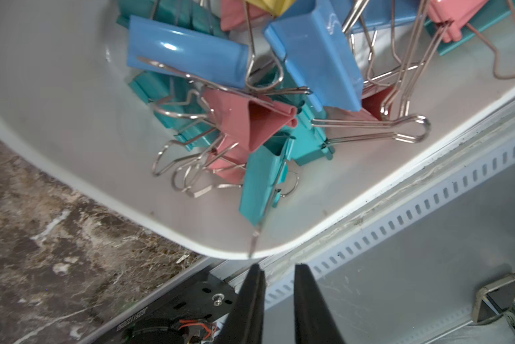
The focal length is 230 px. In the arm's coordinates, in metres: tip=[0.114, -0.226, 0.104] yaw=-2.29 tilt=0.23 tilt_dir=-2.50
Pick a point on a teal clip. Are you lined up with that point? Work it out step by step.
Teal clip: pixel (263, 177)
Going straight down, the gripper lands at: (262, 201)
Error right in the image: about 0.002 m
Error up in the image: about 0.013 m
Image right, in the arm's axes = (cos(yaw), sin(yaw)) = (cos(-2.29), sin(-2.29)) = (-0.659, -0.752)
Image up, in the arm's axes = (-sin(yaw), cos(yaw)) = (0.752, -0.659)
Move = error right * image right + error up * image up = 0.002 * (-0.659, -0.752) + 0.013 * (0.752, -0.659) = (0.008, -0.010) m
Target = tip + move = (0.114, -0.226) + (0.008, -0.010) = (0.122, -0.236) m
Length of the move = sqrt(0.008^2 + (-0.010)^2) = 0.013 m
Lined up (within 0.02 m)? 0.013 < 0.02, so yes
